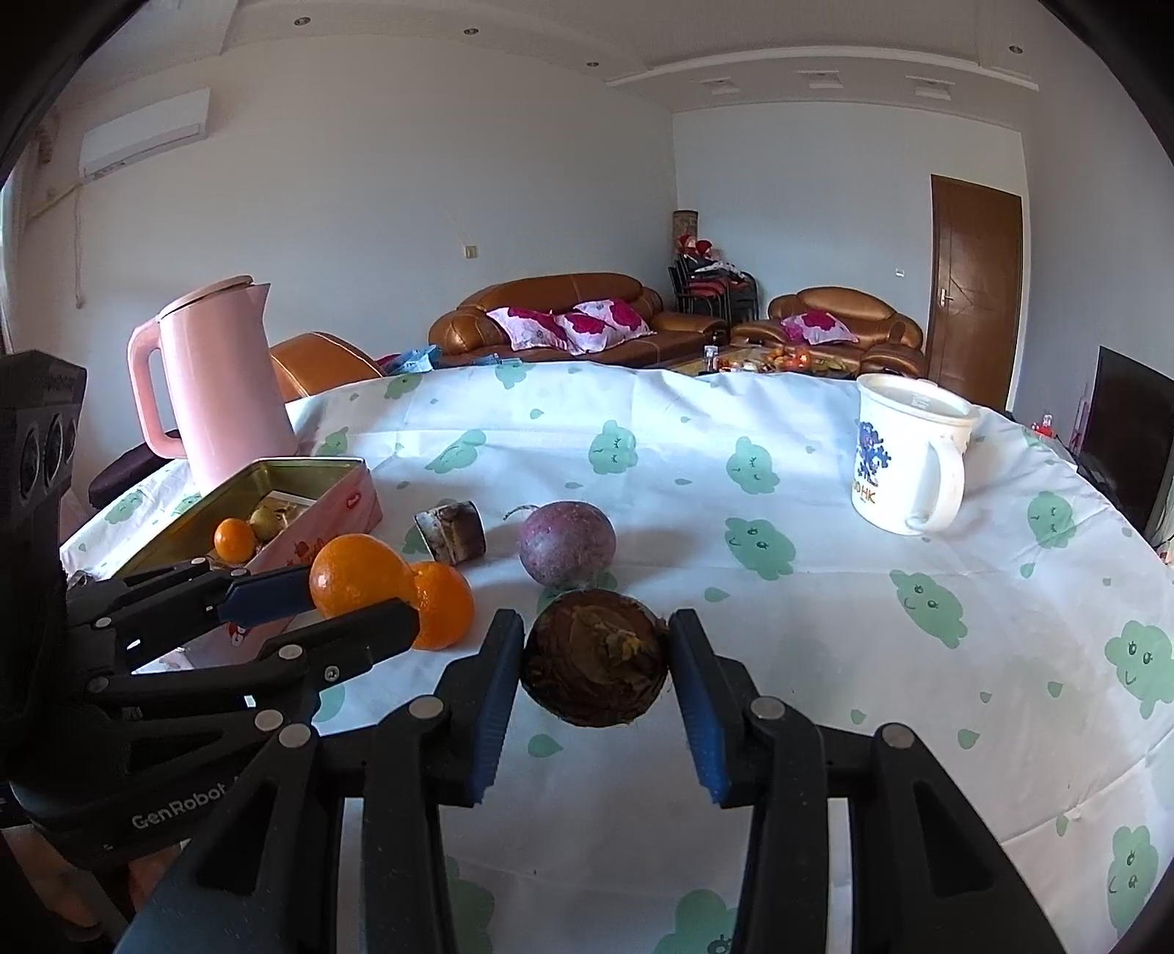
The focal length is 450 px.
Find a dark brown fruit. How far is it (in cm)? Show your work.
Position in the image: (593, 657)
Edge pixels: (530, 633), (662, 684)
Apparent span = √((662 − 530)² + (684 − 633)²) = 142 px
Physical span ≈ 3.7 cm
Depth = focal length × physical span ÷ apparent span = 450 × 3.7 ÷ 142 = 11.7 cm
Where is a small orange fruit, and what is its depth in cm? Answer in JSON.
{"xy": [356, 571], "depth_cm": 13.3}
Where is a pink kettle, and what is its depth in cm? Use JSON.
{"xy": [238, 419], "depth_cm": 35.3}
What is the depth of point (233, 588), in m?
0.120
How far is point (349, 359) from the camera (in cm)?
125.6
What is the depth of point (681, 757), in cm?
15.4
